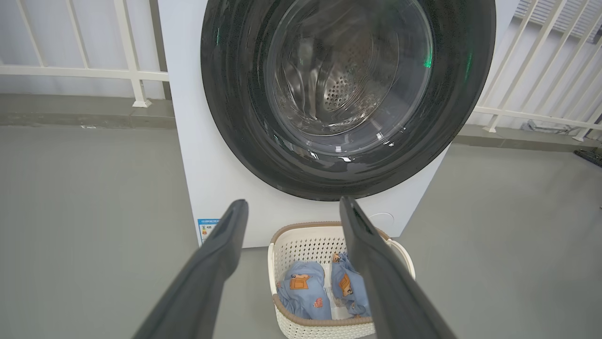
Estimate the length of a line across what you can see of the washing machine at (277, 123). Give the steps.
True span ≈ 51.9 cm
Endpoints: (176, 123), (463, 123)
Span in the image = 463 - 176 = 287 px
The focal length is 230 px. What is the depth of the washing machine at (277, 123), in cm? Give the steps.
Distance from the camera = focal length × true span / span in the image = 230 × 51.9 / 287 = 41.6 cm
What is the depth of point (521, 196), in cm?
102.4
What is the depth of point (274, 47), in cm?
36.0
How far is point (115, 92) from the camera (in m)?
1.173
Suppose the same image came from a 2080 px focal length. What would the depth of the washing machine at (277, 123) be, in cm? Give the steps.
Distance from the camera = focal length × true span / span in the image = 2080 × 51.9 / 287 = 376.1 cm
